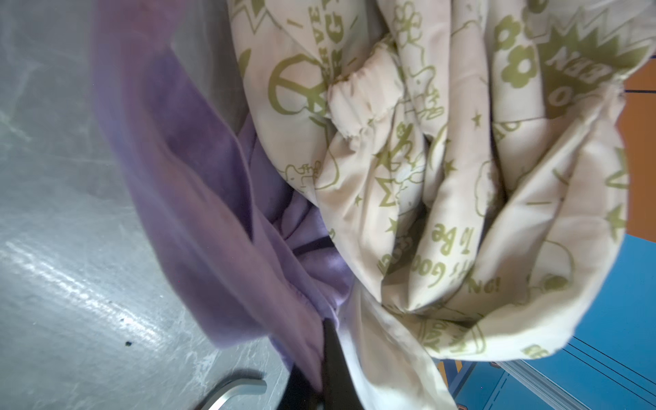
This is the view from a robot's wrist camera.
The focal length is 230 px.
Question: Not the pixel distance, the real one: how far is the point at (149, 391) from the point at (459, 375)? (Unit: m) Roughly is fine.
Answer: ~0.93 meters

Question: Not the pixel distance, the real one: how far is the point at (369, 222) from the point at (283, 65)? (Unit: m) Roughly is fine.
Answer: ~0.08 meters

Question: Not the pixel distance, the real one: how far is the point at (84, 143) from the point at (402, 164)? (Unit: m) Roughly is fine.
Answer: ~0.14 meters

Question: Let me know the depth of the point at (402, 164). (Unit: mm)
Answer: Roughly 114 millimeters.

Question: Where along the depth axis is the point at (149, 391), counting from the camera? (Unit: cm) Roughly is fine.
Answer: About 16 centimeters.

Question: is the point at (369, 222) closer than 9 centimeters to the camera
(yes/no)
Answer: No.

